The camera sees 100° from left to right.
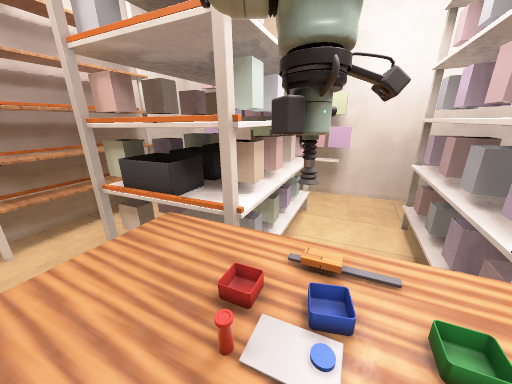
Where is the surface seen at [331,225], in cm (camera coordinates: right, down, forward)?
(88.9, 39.5, 254.7)

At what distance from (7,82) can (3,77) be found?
4.5 cm

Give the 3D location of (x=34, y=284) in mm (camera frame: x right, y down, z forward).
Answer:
(-603, 252, 589)

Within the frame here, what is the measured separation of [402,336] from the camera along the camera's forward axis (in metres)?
0.435

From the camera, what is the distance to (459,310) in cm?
49.2

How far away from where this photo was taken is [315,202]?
3.265 meters

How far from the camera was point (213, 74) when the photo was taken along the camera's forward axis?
2032 mm

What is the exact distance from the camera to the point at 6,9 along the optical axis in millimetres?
2069

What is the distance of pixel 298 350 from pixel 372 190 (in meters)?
3.475

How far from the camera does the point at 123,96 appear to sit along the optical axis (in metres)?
1.441

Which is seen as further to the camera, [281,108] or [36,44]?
[36,44]

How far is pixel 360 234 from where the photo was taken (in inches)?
92.10

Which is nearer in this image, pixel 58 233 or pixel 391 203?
pixel 58 233

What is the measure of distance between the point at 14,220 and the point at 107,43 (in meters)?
2.335

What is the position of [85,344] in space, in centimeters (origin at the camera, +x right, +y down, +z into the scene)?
(-33.7, 30.1, 42.8)

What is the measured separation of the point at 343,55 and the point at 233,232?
73.7cm

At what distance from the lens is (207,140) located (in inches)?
90.69

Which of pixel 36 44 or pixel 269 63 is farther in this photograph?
pixel 36 44

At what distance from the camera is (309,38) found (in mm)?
186

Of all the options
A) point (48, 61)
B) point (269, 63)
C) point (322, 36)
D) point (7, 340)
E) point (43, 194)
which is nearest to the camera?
point (322, 36)

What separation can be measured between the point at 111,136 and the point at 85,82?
69.6 centimetres

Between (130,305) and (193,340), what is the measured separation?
0.196 m

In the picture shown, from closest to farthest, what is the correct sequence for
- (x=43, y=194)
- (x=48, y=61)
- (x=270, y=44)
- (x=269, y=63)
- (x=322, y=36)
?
(x=322, y=36)
(x=270, y=44)
(x=269, y=63)
(x=48, y=61)
(x=43, y=194)
